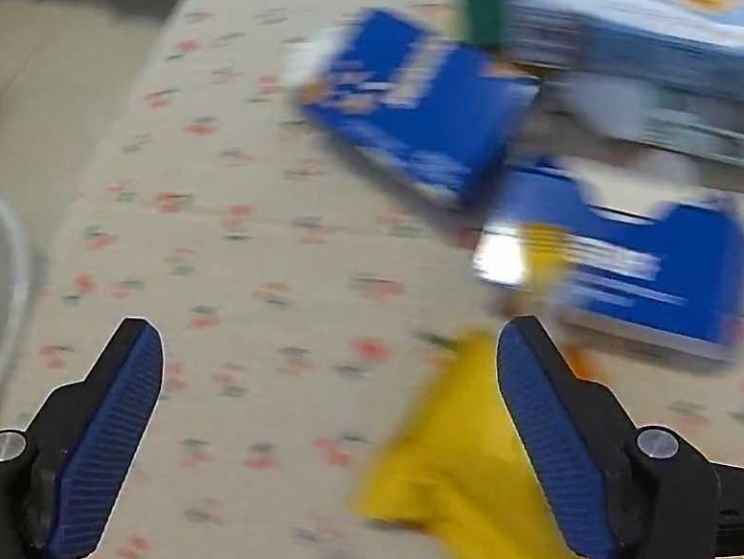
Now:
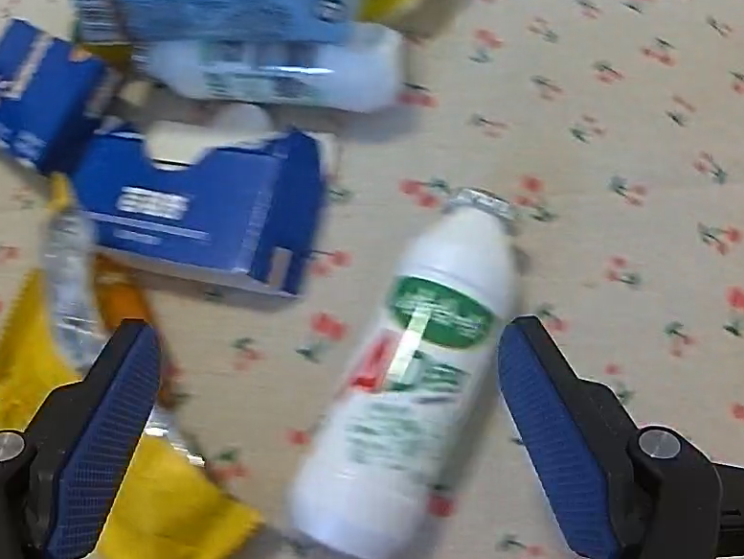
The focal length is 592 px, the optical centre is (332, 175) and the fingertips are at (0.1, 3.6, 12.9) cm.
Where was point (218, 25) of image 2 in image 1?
[684, 74]
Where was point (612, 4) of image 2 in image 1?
out of view
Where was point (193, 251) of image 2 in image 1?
[663, 316]
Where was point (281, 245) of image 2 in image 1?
[724, 310]
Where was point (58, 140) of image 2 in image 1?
[481, 168]
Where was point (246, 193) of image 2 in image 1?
[711, 257]
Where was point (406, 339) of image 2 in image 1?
out of view
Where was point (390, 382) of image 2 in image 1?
out of view
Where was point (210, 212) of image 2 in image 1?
[682, 275]
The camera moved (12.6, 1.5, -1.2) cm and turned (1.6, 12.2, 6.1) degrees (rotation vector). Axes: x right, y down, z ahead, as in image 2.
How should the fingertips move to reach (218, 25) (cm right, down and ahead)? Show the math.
In image 1: (684, 74)
Lens distortion: too large to triangulate
Estimated depth ≈ 21.8 cm
Right of the camera ≈ -4.4 cm
Down from the camera ≈ -5.7 cm
From the fingertips = (right, down, depth) - fingertips = (-4.4, -5.7, 21.8) - (0.1, 3.6, 12.9) = (-4.5, -9.3, 8.9) cm
Would closing now pinch that exact spot? no
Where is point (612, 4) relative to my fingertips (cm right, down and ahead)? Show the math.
In image 1: out of view, so can't triangulate
Estimated depth ≈ 25.1 cm
Right of the camera ≈ 13.3 cm
Down from the camera ≈ -8.2 cm
From the fingertips = (right, down, depth) - fingertips = (13.3, -8.2, 25.1) - (0.1, 3.6, 12.9) = (13.2, -11.8, 12.2) cm
Would closing now pinch that exact spot? no
